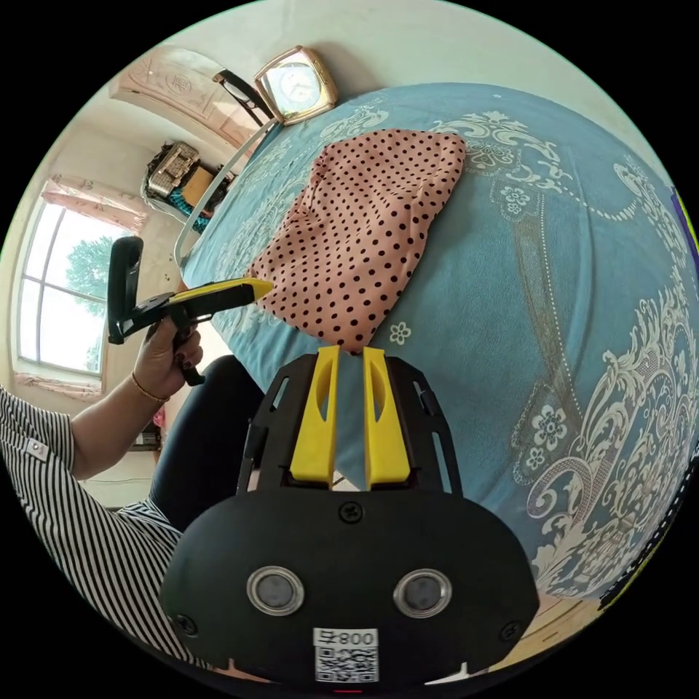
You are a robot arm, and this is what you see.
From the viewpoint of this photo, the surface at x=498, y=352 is 19.5 cm away.
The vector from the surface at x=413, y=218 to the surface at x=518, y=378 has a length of 24.1 cm.
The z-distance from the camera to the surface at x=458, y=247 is 23.3 cm.
